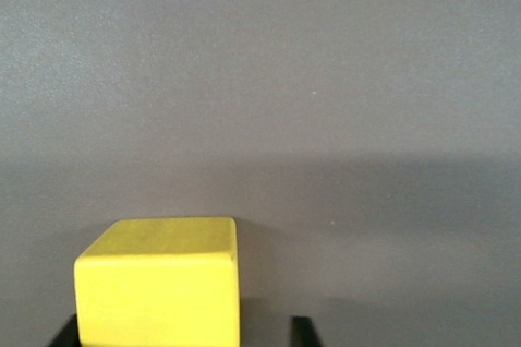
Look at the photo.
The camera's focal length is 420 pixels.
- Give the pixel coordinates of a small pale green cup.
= No small pale green cup visible
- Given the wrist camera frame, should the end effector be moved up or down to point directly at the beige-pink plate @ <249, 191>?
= Not in the image
